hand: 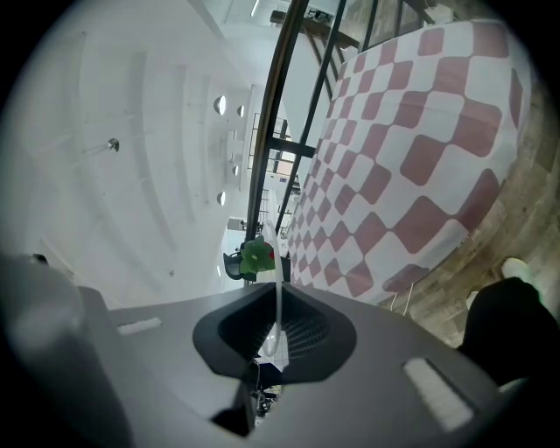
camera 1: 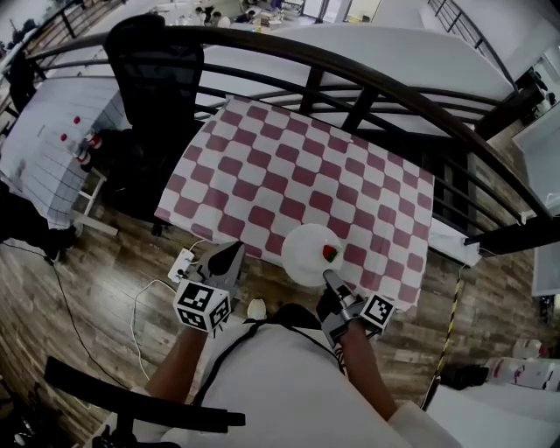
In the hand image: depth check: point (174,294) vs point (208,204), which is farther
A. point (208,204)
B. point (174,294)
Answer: A
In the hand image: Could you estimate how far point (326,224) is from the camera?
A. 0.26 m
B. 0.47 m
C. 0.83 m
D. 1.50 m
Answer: B
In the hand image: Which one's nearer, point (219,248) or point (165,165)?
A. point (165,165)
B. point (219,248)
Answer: A
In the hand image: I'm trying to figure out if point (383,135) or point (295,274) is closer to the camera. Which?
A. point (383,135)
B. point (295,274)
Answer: A
